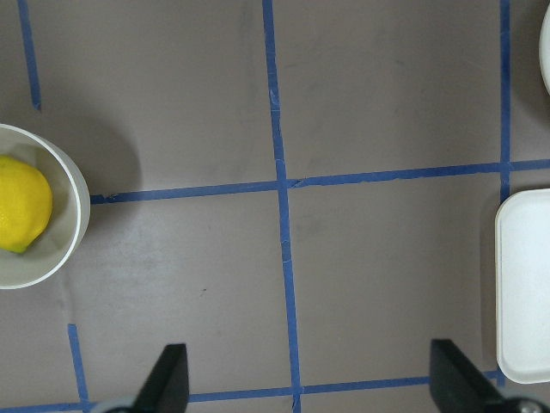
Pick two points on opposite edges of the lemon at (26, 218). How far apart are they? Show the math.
Actual span ≈ 8.5 cm
Edges: (26, 163), (26, 249)
Span in the image = 249 - 163 = 86 px
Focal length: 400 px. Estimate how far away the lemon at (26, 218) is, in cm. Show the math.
Distance from the camera = focal length * actual span / span in the image = 400 * 8.5 / 86 = 39.5 cm
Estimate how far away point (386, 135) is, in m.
0.417
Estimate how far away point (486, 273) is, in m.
0.441
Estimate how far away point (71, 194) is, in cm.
42.5
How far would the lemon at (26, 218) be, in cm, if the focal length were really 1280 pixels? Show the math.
Distance from the camera = focal length * actual span / span in the image = 1280 * 8.5 / 86 = 126.5 cm
